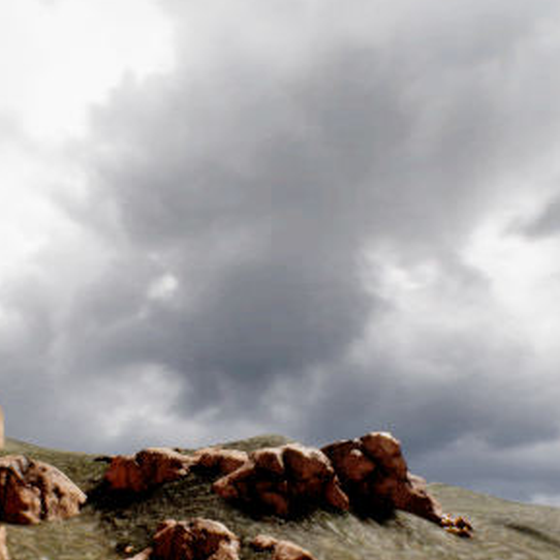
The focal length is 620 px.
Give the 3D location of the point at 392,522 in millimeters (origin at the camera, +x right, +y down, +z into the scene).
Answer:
(9839, 22073, 53673)

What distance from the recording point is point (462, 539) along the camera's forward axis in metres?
54.6

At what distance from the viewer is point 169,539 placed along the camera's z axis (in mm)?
43226

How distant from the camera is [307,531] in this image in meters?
46.6

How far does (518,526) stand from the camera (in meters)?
76.6

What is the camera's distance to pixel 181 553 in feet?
136

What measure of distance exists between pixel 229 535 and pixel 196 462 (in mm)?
13009

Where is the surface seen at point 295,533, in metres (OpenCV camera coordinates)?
(1.11, 20.02, 45.82)

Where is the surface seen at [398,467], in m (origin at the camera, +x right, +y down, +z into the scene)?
(11.22, 18.81, 59.11)

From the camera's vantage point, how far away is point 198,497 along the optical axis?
50.3 metres

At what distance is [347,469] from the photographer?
194 feet

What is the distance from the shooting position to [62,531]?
4529 centimetres

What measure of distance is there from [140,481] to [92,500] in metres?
4.66

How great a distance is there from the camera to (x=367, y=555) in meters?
44.9

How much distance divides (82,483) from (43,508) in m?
10.4
